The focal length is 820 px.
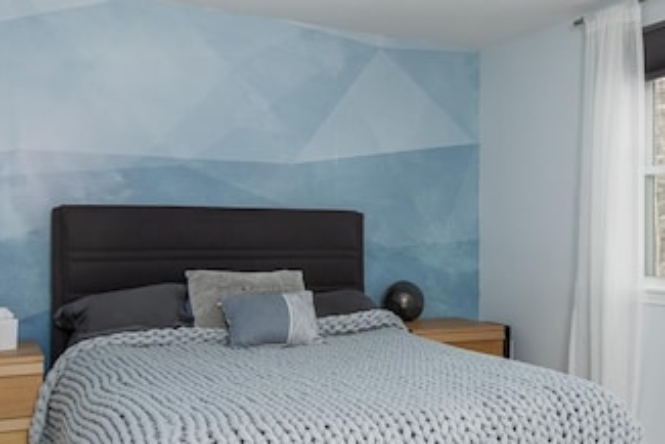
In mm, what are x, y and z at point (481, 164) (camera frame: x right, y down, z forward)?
(1014, -387, 5521)

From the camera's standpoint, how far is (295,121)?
4996 millimetres

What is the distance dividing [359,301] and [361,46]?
1673 millimetres

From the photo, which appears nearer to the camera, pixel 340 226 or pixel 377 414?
pixel 377 414

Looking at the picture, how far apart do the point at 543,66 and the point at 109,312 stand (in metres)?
2.84

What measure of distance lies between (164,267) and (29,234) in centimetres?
68

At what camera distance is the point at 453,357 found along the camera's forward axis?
343 centimetres

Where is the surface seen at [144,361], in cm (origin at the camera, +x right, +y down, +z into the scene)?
(-76, 57, 342)

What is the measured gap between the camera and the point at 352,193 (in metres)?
5.15

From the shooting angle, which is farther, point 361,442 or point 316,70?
point 316,70

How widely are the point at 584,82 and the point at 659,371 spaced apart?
1.65 meters

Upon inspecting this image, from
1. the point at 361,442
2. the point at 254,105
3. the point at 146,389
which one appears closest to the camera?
the point at 361,442

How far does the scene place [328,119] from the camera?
16.7 feet

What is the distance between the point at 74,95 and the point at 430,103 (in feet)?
7.14

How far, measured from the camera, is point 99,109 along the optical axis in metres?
4.53

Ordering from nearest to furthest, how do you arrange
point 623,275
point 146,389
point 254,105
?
point 146,389, point 623,275, point 254,105

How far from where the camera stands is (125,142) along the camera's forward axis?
458 centimetres

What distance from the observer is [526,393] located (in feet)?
8.94

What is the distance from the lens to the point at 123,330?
13.1 ft

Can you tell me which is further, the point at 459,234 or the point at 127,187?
the point at 459,234

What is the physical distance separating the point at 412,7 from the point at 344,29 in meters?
0.64

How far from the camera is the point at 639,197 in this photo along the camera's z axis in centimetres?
405

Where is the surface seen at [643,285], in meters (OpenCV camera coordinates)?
(1.60, 0.32, 4.08)
